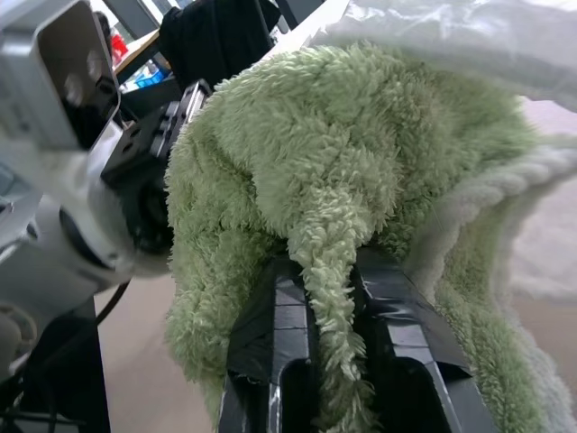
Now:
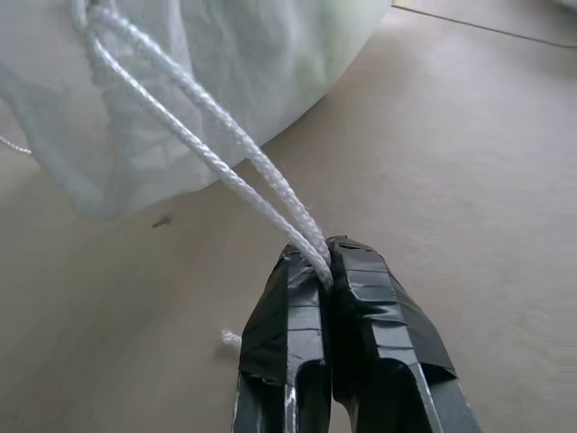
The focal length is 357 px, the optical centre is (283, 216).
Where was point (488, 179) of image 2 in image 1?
out of view
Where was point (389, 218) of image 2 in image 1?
out of view
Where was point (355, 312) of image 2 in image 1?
on the gripper
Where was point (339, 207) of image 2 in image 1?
out of view
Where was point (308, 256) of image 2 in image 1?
moved
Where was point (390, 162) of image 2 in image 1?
out of view
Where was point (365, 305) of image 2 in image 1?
on the gripper
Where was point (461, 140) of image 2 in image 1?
out of view
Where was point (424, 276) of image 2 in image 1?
out of view
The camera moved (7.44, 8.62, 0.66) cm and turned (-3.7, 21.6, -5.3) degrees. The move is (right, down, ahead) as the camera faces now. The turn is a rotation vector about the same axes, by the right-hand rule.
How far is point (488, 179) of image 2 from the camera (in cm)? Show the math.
Match in image 1: out of view, so can't triangulate
Depth ≈ 16.6 cm
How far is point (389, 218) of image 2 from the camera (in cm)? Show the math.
Match in image 1: out of view, so can't triangulate
Depth ≈ 15.6 cm
